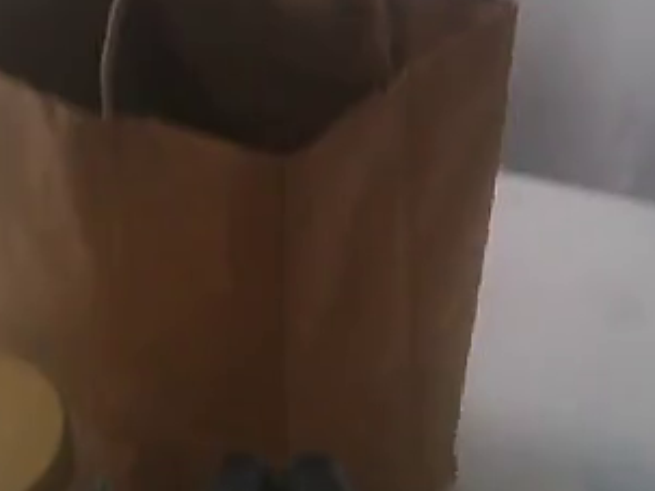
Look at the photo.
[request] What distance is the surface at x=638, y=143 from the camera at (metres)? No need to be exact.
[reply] Close to 0.84 metres.
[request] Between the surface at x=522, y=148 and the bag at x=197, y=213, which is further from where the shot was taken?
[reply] That's the surface at x=522, y=148.
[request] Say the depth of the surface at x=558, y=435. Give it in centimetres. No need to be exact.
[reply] Around 60 centimetres.
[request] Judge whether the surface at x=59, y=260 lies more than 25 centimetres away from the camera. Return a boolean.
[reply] true
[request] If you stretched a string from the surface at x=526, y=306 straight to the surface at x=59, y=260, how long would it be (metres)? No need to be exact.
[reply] Straight line: 0.39 metres.
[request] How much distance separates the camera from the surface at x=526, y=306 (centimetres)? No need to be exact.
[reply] The depth is 70 centimetres.
